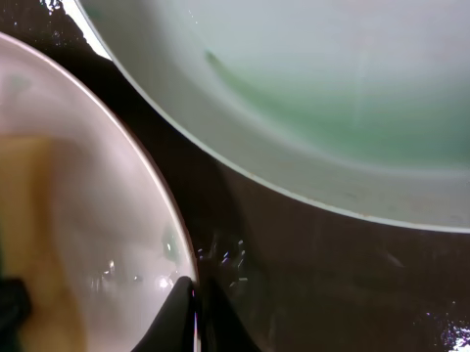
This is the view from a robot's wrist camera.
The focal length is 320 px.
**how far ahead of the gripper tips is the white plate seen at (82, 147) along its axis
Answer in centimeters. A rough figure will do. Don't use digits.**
three centimetres

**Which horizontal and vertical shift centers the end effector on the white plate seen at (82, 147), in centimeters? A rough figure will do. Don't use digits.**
left by four centimetres; up by three centimetres

